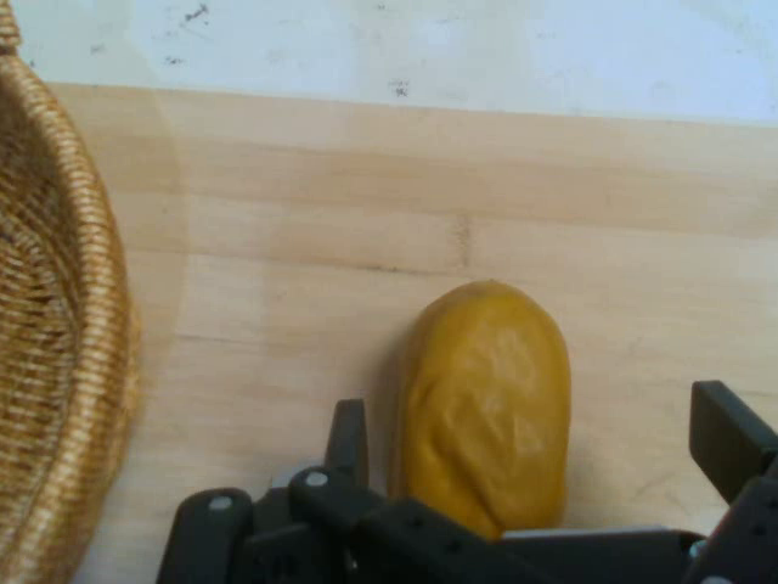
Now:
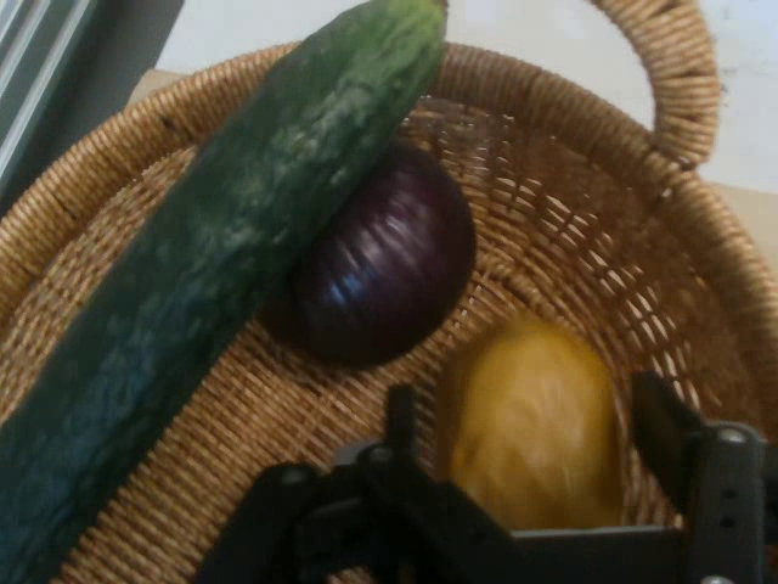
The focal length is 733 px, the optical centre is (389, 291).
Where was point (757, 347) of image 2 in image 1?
[69, 206]
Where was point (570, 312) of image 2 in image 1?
[23, 227]
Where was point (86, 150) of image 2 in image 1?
out of view
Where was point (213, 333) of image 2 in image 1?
out of view
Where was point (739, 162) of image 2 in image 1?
[198, 72]
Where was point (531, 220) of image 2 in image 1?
out of view
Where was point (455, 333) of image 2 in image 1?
out of view
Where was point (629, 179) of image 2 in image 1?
out of view
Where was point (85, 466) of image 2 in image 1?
out of view
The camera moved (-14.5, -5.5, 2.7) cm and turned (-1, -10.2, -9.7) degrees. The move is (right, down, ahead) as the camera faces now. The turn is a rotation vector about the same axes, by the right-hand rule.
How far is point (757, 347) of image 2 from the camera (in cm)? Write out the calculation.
In image 1: (69, 206)
Lens distortion: small
Without the rotation = (69, 206) rotated by (1, 10.2, 9.7) degrees = (232, 159)
Shift in x = 232 − 757 = -525 px
Pixels from centre = 232 − 389 = -157 px
Depth = (focal length × move right − pixels from centre × move ahead) / shift = (733 × (-14.5) − (-157) × 2.7) / (-525) = (-10628.5 − (-423.9)) / (-525) = -10204.6 / (-525) = 19.4 cm
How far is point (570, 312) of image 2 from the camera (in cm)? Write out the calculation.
In image 1: (23, 227)
Lens distortion: small
Without the rotation = (23, 227) rotated by (1, 10.2, 9.7) degrees = (189, 172)
Shift in x = 189 − 570 = -381 px
Pixels from centre = 189 − 389 = -200 px
Depth = (focal length × move right − pixels from centre × move ahead) / shift = (733 × (-14.5) − (-200) × 2.7) / (-381) = (-10628.5 − (-540)) / (-381) = -10088.5 / (-381) = 26.5 cm
